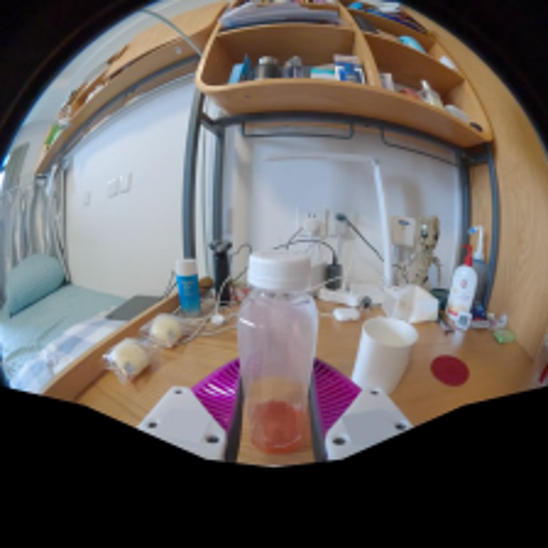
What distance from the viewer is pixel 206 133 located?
22.48 inches

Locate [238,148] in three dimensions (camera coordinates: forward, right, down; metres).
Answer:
(0.591, -0.115, -0.398)

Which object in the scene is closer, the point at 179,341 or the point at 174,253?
the point at 179,341

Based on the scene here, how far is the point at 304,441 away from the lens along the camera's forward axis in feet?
0.551

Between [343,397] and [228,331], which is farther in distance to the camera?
[228,331]

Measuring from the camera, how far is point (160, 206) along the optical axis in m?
0.688

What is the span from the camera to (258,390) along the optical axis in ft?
0.361

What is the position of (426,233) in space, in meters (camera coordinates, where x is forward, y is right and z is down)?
(0.423, 0.376, -0.098)

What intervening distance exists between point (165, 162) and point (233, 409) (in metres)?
0.837

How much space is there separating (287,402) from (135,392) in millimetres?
230

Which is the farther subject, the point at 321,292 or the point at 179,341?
the point at 321,292

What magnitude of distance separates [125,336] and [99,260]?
832 mm

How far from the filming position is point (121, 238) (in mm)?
751

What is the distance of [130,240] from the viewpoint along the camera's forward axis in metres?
0.743

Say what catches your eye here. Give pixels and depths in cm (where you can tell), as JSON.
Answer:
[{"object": "white roll", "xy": [128, 358], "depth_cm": 22.7}, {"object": "white bottle", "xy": [461, 289]}, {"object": "bed", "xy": [50, 307]}, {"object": "wooden desk", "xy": [160, 368], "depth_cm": 26.6}, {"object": "white cup", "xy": [385, 353], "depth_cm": 20.2}, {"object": "red disc", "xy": [448, 370]}]

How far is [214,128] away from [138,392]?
638mm

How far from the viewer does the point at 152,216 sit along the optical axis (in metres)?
0.701

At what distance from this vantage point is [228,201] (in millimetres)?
637
